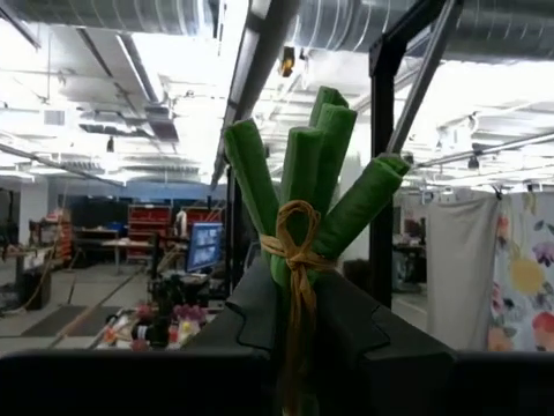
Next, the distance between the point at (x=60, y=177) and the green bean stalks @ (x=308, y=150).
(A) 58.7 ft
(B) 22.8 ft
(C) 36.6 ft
(B) 22.8 ft
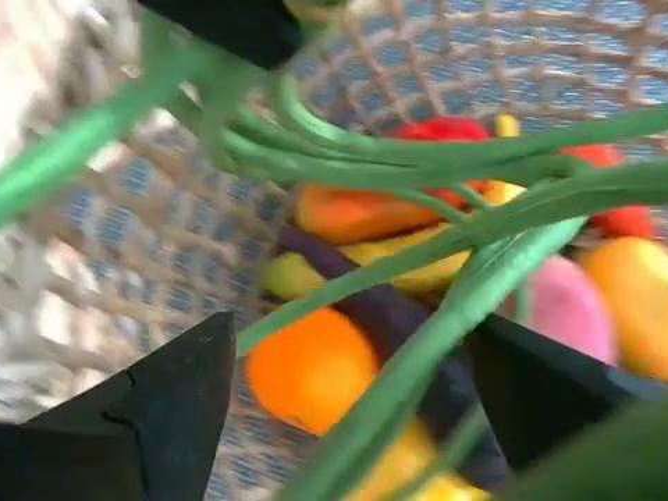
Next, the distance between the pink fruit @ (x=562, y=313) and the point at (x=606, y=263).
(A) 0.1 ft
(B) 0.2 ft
(B) 0.2 ft
